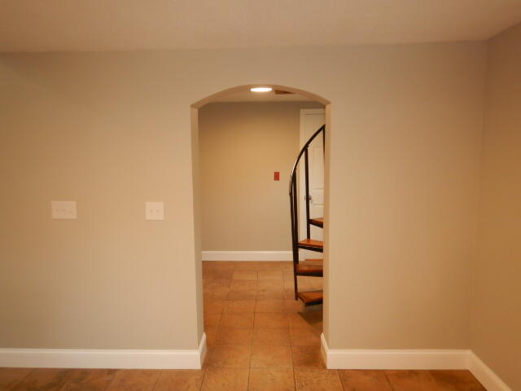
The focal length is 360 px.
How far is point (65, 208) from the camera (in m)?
2.479
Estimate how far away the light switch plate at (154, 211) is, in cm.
247.3
